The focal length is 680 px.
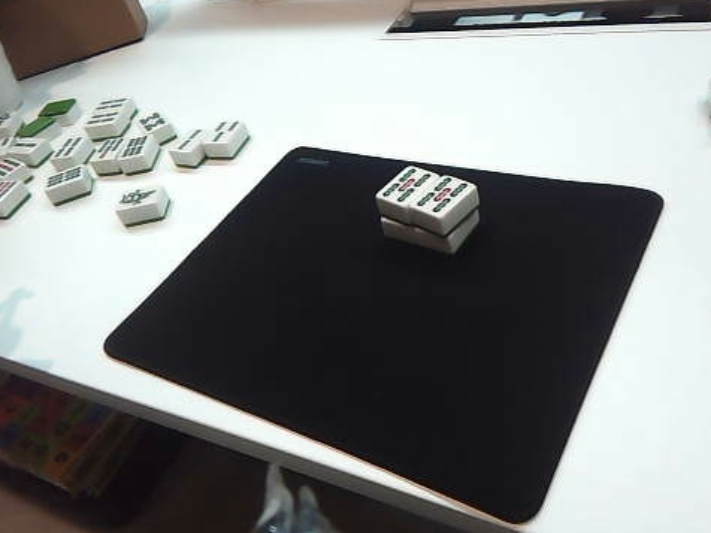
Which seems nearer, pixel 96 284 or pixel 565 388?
pixel 565 388

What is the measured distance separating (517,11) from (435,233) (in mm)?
431

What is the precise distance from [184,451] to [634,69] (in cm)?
117.4

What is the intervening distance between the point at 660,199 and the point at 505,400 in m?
0.213

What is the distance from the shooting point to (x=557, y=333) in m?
0.447

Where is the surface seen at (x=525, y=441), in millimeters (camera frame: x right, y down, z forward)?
(98, 101, 398)

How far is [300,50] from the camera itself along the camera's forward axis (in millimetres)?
892

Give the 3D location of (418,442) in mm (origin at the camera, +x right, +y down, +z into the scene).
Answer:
(38, 107, 415)

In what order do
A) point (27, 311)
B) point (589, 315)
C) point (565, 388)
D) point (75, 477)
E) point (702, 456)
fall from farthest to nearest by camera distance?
1. point (75, 477)
2. point (27, 311)
3. point (589, 315)
4. point (565, 388)
5. point (702, 456)

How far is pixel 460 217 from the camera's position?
0.512 meters

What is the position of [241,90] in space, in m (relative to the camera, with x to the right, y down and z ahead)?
(-0.143, -0.221, 0.845)

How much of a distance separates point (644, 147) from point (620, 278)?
6.17 inches

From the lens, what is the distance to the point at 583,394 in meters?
0.410

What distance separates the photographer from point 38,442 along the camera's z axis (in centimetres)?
132.6

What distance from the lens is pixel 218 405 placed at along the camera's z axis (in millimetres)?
479

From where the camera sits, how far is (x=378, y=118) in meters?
0.710

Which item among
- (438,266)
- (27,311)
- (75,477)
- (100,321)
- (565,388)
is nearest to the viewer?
(565,388)

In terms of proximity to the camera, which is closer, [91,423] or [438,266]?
[438,266]

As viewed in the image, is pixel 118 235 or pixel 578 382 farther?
pixel 118 235

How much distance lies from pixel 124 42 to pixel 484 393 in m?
0.893

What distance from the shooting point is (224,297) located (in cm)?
55.9

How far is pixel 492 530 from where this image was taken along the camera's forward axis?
37.4 centimetres

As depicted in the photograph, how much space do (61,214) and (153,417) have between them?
32.9cm
